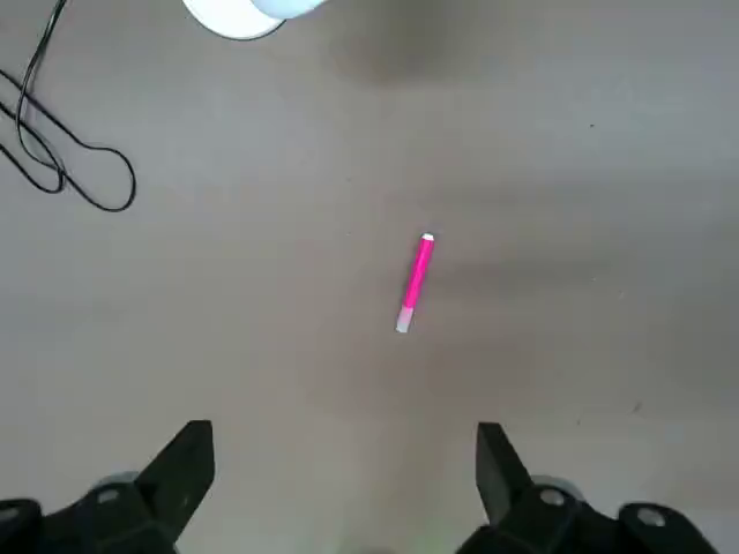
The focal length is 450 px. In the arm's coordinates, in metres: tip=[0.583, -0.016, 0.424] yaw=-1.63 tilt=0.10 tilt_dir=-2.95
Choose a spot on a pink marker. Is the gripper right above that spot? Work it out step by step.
Pink marker: at (427, 241)
Spot straight below the gripper: (362, 248)
Offset right in the picture ≈ 0.082 m
Offset up in the picture ≈ 0.010 m
Picture right, in the arm's axes = (cos(yaw), sin(yaw)) = (cos(-1.63), sin(-1.63)) = (-0.059, -0.998)
Picture up, in the arm's axes = (-sin(yaw), cos(yaw)) = (0.998, -0.059)
Move = offset right * picture right + offset up * picture up = 0.082 * (-0.059, -0.998) + 0.010 * (0.998, -0.059) = (0.005, -0.082) m
New position = tip + move = (0.583, -0.016) + (0.005, -0.082) = (0.588, -0.098) m
Length of the move = sqrt(0.005^2 + (-0.082)^2) = 0.082 m
Lined up (within 0.02 m)? 0.082 >= 0.02, so no
